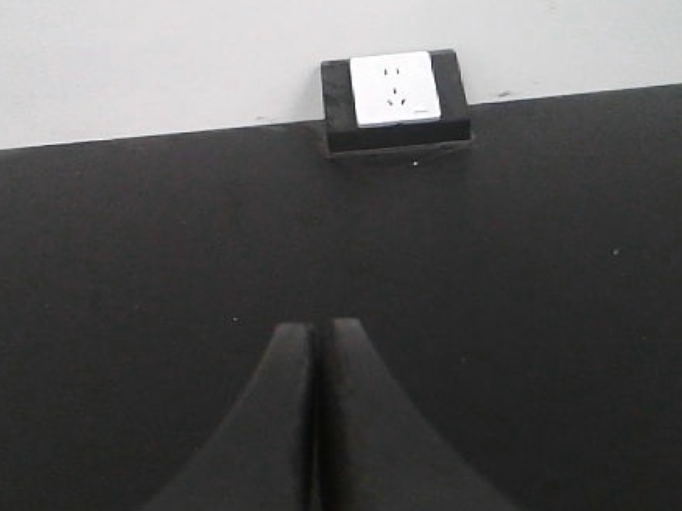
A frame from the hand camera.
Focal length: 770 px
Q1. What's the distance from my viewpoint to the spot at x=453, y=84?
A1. approx. 30.3 inches

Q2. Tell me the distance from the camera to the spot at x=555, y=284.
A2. approx. 22.1 inches

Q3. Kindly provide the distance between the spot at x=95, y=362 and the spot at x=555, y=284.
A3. approx. 12.8 inches

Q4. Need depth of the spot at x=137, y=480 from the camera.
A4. approx. 17.3 inches

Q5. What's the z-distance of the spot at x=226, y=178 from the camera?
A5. approx. 28.8 inches

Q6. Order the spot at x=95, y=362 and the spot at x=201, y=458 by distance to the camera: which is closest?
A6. the spot at x=201, y=458

